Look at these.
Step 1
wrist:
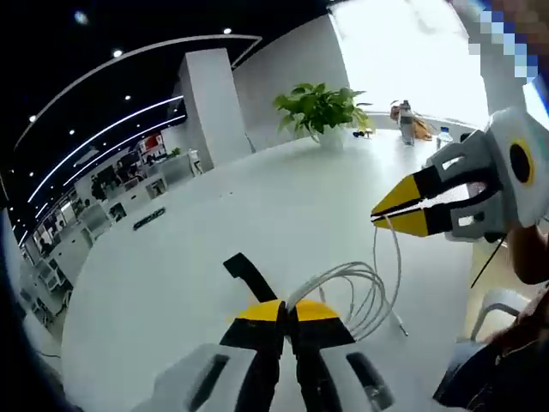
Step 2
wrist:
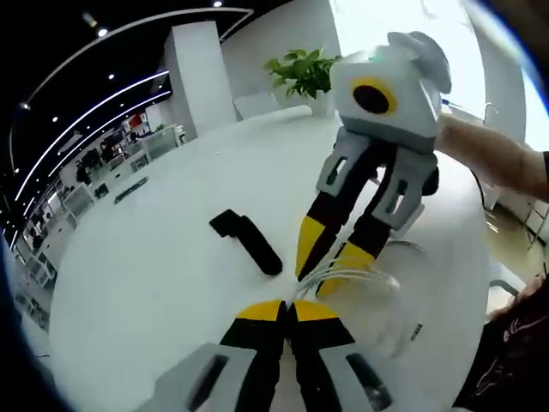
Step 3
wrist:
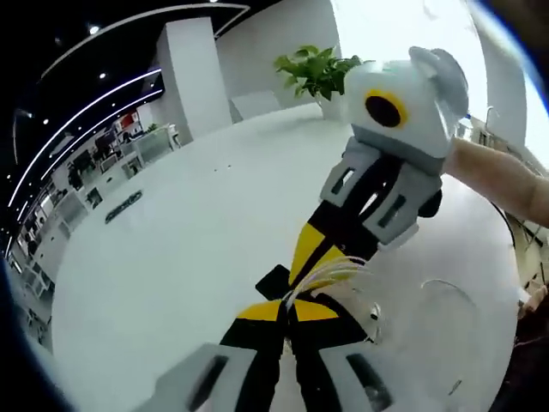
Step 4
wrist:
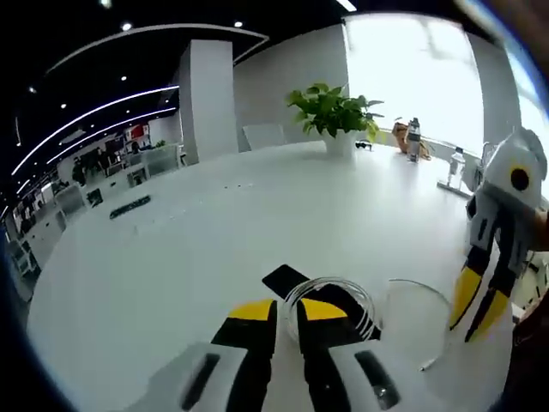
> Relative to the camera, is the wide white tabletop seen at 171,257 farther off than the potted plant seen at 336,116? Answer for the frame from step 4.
no
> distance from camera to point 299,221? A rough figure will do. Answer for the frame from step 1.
The depth is 13 in.
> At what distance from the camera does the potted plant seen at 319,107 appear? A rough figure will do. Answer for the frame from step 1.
It's about 26 in away.
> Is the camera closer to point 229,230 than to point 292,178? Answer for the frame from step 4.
yes
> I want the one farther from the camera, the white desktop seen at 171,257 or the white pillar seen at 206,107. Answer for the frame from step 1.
The farther one is the white pillar.
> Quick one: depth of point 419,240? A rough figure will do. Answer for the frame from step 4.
Point 419,240 sits about 8 in away.
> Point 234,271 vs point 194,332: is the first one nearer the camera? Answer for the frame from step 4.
no
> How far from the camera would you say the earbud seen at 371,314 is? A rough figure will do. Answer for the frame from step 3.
Estimated at 5 in.
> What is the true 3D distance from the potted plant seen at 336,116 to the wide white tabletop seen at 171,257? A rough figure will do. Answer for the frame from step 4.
They're about 29 in apart.
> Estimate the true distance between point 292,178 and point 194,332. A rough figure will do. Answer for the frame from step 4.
It's about 17 in.
